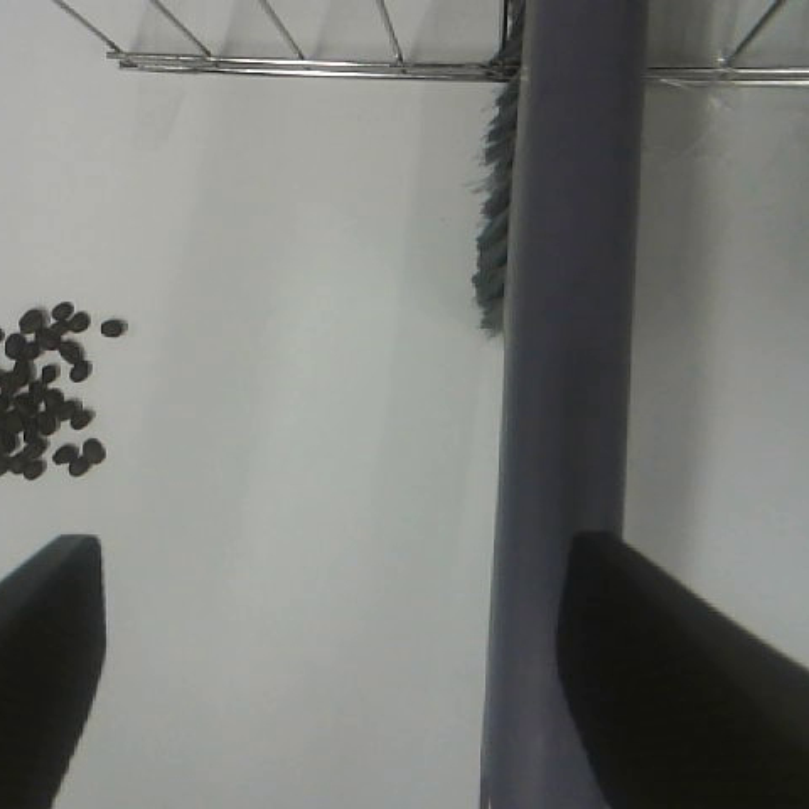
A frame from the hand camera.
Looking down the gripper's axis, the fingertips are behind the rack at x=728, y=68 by 20.8 cm.
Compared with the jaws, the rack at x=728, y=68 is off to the right.
